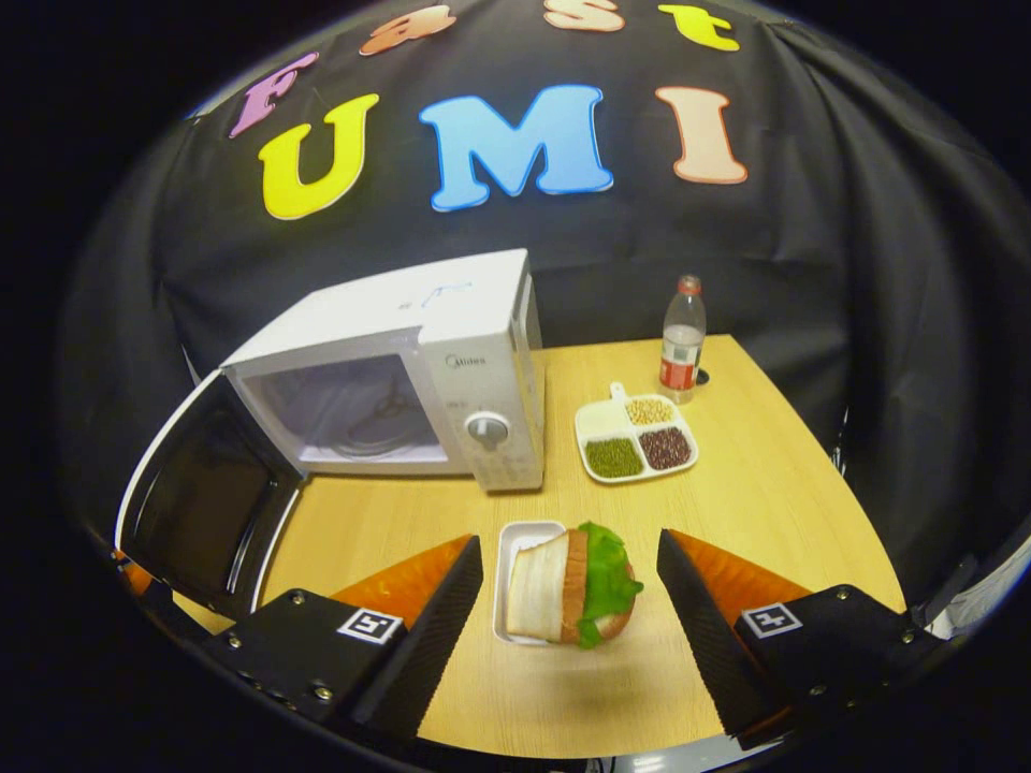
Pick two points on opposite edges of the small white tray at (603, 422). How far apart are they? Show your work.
Real span ~ 15.9 cm
Edges: (576, 440), (684, 420)
Apparent span = sqrt((684 - 576)**2 + (440 - 420)**2) = 110 px
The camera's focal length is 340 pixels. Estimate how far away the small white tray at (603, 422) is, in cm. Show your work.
Depth = focal length * real span / apparent span = 340 * 15.9 / 110 = 49.1 cm
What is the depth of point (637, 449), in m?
0.45
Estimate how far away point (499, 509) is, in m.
0.41
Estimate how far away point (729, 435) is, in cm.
45.9
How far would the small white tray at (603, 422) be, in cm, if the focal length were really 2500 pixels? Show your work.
Depth = focal length * real span / apparent span = 2500 * 15.9 / 110 = 361.4 cm
